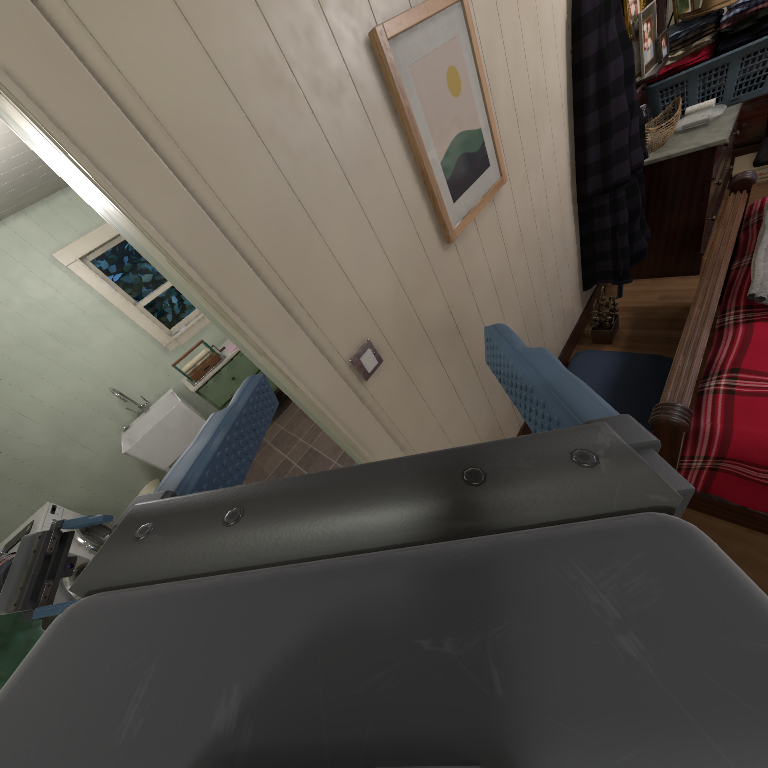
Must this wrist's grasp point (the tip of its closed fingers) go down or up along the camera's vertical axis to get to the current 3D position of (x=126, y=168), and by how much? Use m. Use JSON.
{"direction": "up", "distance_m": 0.319}

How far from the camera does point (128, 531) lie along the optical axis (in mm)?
66

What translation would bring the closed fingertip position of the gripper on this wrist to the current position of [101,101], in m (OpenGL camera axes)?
(-0.398, 0.394, -0.272)

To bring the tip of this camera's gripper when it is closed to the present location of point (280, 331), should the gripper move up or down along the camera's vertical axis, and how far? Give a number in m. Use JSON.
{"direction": "up", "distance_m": 0.106}

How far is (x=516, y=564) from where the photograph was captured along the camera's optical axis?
0.142ft

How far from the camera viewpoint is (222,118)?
53.5 centimetres

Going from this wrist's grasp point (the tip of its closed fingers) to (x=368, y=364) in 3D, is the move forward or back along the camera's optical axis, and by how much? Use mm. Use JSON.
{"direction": "forward", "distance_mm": 684}

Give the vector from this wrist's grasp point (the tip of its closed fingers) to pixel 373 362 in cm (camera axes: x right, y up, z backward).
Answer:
(-2.5, 5.3, -69.5)

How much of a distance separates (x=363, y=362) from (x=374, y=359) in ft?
0.139

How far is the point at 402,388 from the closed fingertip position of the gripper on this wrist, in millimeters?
818

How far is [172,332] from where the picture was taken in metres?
2.957

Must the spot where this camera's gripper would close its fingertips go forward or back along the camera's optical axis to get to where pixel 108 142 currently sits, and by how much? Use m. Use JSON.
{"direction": "forward", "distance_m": 0.283}

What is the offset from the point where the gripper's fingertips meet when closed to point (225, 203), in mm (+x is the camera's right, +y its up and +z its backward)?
(-293, 331, -407)

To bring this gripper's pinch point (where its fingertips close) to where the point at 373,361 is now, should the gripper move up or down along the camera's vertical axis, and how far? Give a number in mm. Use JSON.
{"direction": "up", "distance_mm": 55}

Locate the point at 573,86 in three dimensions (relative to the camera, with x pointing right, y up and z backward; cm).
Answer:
(85.2, 133.7, -133.9)

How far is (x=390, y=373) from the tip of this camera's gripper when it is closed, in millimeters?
768

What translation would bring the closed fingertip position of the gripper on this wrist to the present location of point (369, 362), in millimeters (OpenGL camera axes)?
(-36, 52, -685)

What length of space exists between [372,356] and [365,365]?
3.4 cm

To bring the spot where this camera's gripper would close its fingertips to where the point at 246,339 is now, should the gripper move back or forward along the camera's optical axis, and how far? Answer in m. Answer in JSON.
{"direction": "forward", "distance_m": 0.464}

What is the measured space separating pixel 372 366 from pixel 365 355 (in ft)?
0.150
